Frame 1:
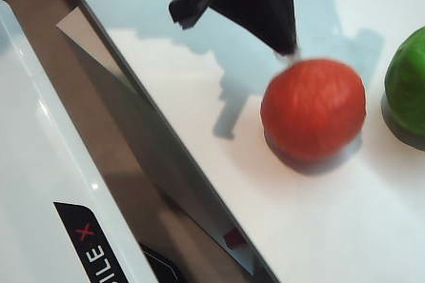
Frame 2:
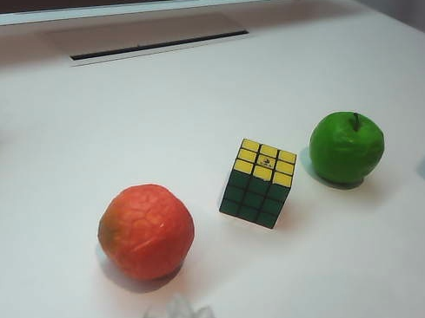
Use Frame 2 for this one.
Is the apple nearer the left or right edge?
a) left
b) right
b
